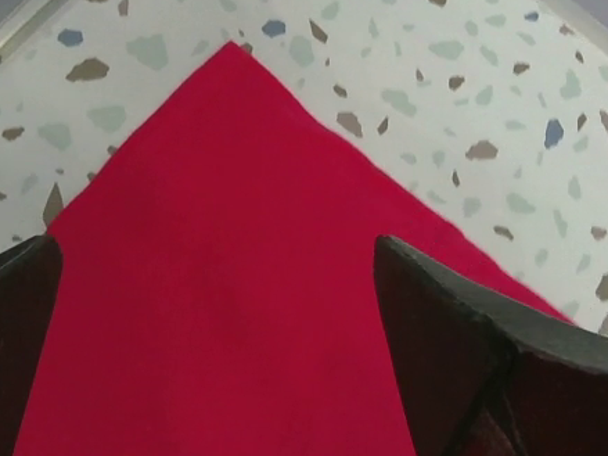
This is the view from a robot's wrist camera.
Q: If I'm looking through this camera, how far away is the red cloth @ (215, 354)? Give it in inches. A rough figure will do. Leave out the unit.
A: 12
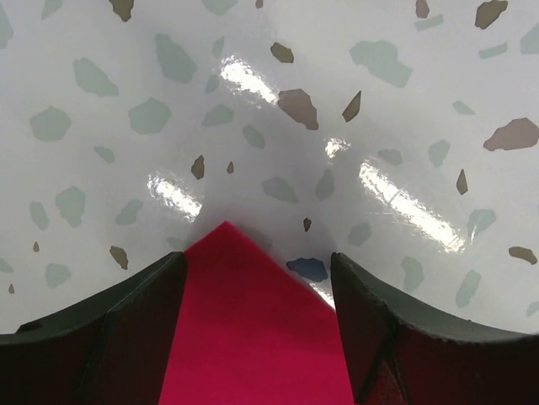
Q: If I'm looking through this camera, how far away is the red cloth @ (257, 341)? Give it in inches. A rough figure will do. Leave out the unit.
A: 6
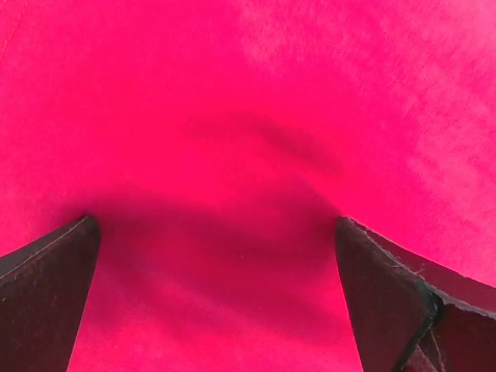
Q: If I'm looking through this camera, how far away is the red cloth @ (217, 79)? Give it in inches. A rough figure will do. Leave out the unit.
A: 5
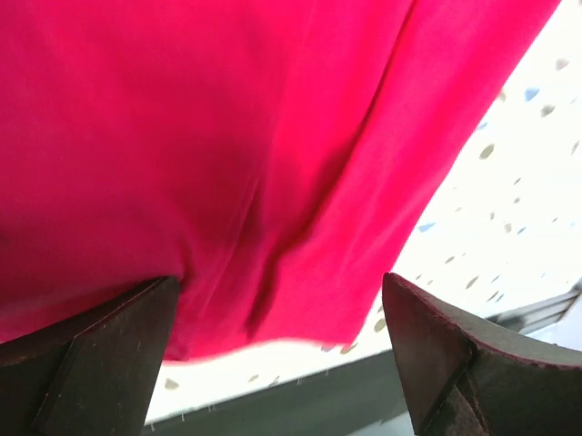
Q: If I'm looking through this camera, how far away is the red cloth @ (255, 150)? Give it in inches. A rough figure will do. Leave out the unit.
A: 5
